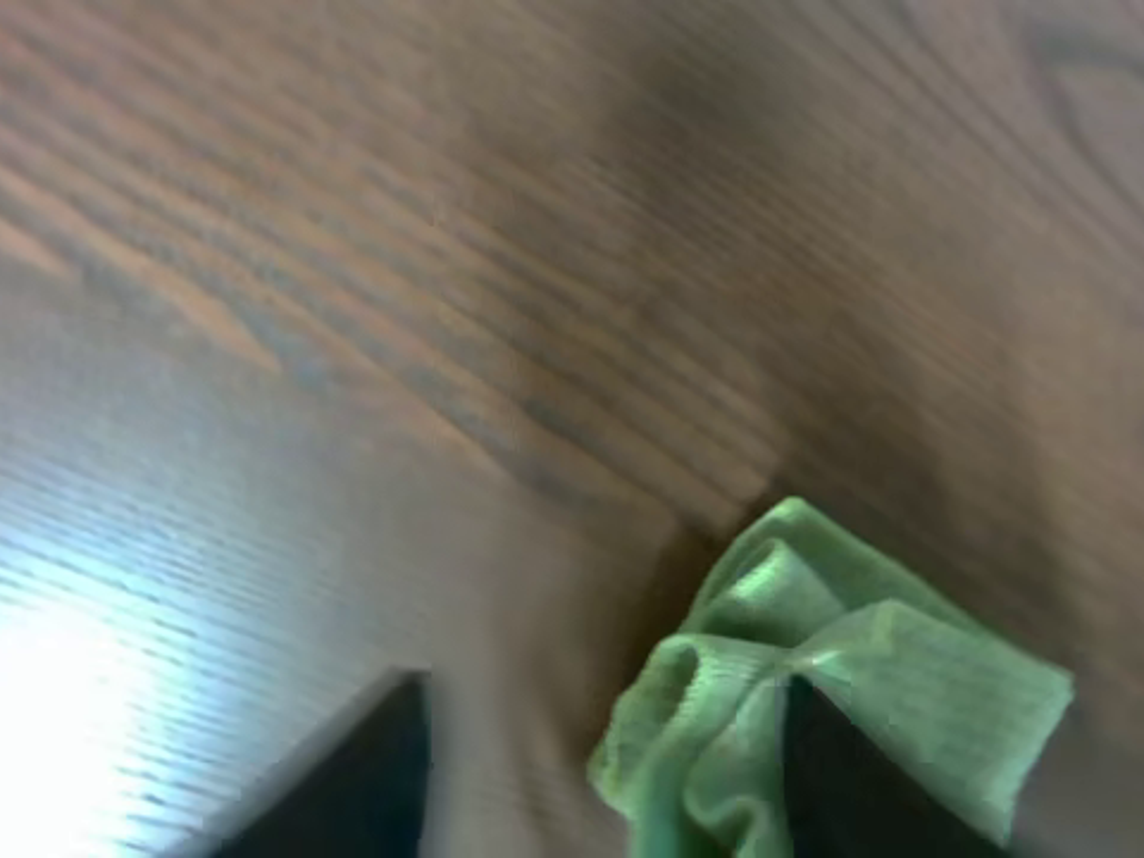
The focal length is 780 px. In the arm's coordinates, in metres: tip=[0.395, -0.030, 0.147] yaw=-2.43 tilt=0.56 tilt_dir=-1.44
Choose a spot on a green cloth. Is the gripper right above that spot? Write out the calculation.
Green cloth: pixel (813, 606)
Going straight down, the gripper lands at: (423, 536)
Offset right in the image ≈ 0.126 m
Offset up in the image ≈ -0.024 m
Image right, in the arm's axes = (cos(yaw), sin(yaw)) = (cos(-2.43), sin(-2.43)) = (-0.757, -0.653)
Image up, in the arm's axes = (-sin(yaw), cos(yaw)) = (0.653, -0.757)
Move = offset right × image right + offset up × image up = 0.126 × (-0.757, -0.653) + (-0.024) × (0.653, -0.757) = (-0.111, -0.064) m
Goal = tip + move = (0.395, -0.030) + (-0.111, -0.064) = (0.284, -0.094) m
Distance to move = √((-0.111)² + (-0.064)²) = 0.128 m
Lined up (within 0.02 m)? 0.128 ≥ 0.02, so no
